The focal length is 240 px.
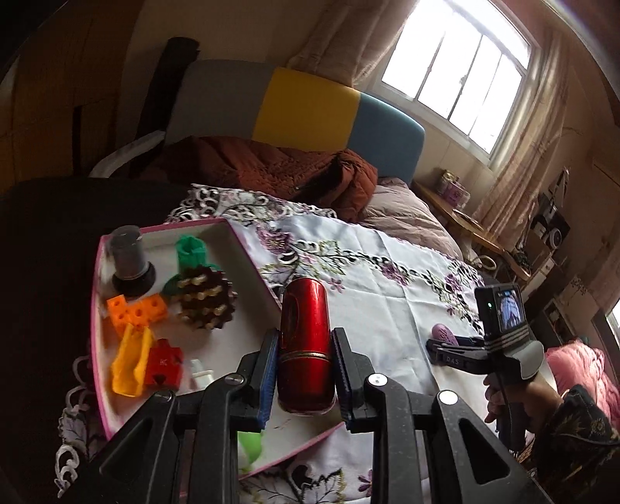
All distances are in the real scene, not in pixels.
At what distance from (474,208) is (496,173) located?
345 mm

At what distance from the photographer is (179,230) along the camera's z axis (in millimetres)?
290

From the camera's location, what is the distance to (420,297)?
40.4cm

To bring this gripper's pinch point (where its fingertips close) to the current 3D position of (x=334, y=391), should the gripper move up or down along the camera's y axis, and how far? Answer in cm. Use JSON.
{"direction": "down", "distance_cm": 1.8}

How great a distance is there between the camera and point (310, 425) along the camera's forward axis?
181mm

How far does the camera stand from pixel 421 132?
88.7 cm

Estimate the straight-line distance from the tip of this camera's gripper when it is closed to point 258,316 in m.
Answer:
0.135

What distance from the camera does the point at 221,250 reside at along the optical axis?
314mm

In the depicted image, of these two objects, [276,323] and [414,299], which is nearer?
[276,323]

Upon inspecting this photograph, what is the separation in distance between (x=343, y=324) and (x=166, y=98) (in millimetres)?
1110

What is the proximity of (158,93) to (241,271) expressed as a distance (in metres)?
1.031

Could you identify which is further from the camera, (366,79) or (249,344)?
(366,79)

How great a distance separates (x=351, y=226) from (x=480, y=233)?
3.305 ft

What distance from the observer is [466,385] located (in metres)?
0.273

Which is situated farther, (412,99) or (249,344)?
(412,99)

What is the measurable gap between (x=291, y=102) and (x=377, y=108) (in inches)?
14.43

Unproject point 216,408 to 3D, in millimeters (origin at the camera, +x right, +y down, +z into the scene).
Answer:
(-27, 42, 60)

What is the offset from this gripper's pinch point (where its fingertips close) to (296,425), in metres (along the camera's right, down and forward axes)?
(-0.007, 0.101, 0.048)

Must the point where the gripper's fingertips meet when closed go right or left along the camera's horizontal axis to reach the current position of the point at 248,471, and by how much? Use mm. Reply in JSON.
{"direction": "left", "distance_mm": 38}

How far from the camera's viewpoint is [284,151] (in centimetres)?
78.7

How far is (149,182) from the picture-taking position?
40.1 centimetres

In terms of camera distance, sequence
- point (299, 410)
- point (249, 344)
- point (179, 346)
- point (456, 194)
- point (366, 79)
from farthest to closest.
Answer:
point (456, 194) > point (366, 79) > point (249, 344) > point (179, 346) > point (299, 410)

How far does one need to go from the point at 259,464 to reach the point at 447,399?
16.3 cm

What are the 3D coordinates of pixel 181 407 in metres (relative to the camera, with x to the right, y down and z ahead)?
(-0.042, 0.046, 0.063)

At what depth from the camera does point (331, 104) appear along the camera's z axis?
0.783 m

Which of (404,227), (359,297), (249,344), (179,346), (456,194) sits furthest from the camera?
(456,194)

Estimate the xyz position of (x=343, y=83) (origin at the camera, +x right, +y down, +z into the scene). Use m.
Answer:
(0.168, -0.820, 0.796)
